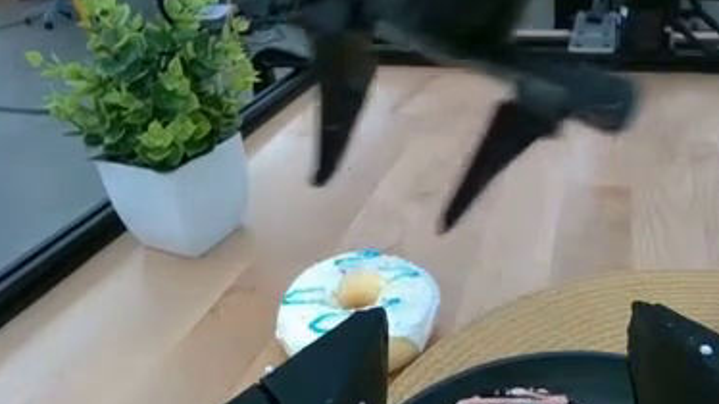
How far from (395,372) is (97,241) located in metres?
0.257

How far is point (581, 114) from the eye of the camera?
23.6 cm

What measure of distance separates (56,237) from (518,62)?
34.3 centimetres

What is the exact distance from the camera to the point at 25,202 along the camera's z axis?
7.985ft

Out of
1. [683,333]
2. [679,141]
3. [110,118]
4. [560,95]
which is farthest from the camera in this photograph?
[679,141]

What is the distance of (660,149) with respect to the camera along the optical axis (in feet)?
1.622

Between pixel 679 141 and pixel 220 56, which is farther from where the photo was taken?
pixel 679 141

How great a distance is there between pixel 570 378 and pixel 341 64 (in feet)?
0.573

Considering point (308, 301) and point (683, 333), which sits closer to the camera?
point (683, 333)

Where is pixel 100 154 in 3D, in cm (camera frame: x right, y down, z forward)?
(-15.5, -2.8, 40.3)

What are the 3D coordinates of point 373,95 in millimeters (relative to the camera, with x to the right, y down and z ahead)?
(18, -116, 685)

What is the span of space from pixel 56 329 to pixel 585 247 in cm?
32.5

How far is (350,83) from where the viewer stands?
0.297m

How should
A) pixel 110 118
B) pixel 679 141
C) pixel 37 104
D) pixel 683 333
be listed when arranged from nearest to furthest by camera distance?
pixel 683 333, pixel 110 118, pixel 679 141, pixel 37 104

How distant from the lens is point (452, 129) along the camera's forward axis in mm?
581

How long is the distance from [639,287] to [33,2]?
5.632 m

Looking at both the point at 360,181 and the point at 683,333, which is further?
the point at 360,181

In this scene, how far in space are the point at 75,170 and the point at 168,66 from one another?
8.172 ft

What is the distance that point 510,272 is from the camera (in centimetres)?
37.6

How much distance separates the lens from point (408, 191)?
48.3 centimetres

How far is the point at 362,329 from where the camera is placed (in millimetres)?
94

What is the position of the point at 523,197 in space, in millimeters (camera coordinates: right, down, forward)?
(124, -4, 455)

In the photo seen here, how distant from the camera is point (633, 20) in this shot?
0.665 metres
